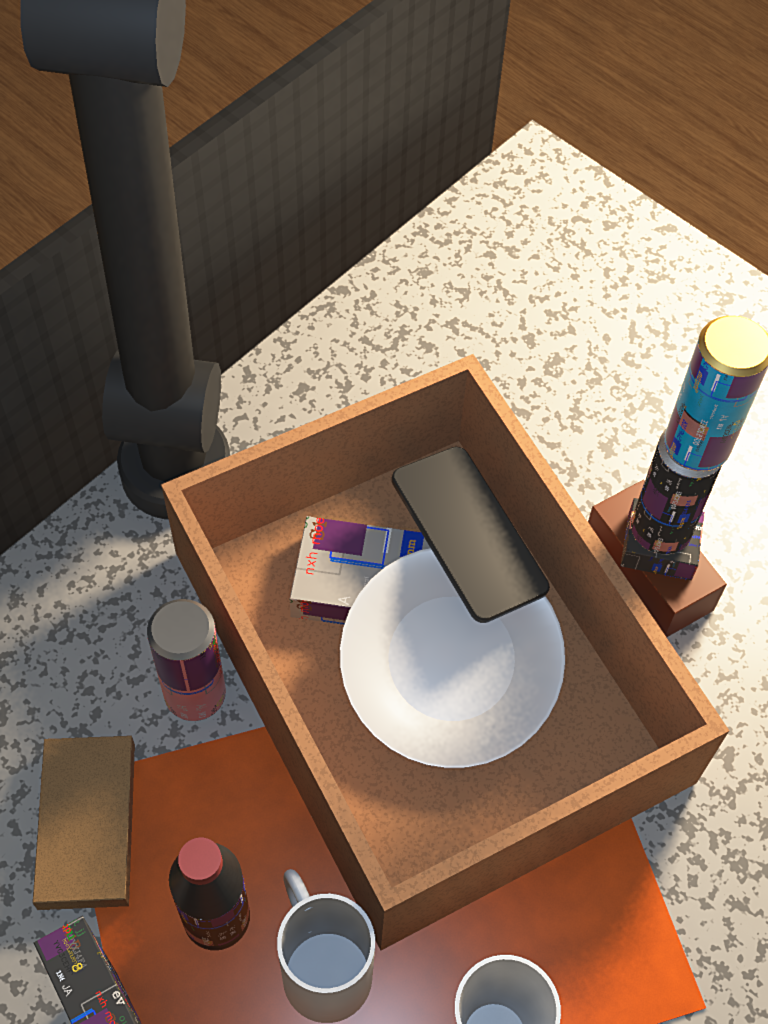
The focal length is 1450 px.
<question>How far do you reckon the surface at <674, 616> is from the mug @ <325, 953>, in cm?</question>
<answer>41 centimetres</answer>
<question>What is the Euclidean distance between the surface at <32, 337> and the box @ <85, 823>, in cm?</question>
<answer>41 centimetres</answer>
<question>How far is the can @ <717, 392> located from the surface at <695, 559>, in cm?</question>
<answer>24 centimetres</answer>
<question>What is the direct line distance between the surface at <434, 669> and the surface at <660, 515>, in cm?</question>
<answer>23 centimetres</answer>
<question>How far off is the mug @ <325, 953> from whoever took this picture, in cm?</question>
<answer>114 centimetres</answer>
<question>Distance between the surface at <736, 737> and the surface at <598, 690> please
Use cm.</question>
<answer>12 centimetres</answer>
